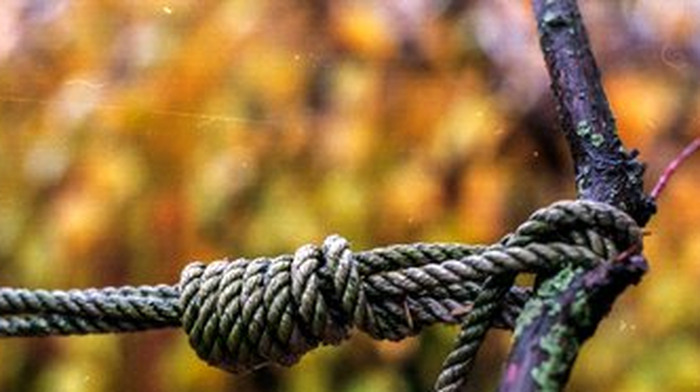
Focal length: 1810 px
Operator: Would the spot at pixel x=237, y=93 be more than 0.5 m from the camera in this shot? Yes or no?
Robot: Yes
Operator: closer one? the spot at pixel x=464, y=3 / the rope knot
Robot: The rope knot
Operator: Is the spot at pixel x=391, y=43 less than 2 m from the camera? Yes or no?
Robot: Yes
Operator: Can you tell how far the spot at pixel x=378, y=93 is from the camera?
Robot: Approximately 1.015 m
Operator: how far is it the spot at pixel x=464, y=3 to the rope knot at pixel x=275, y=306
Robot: Approximately 0.546 m
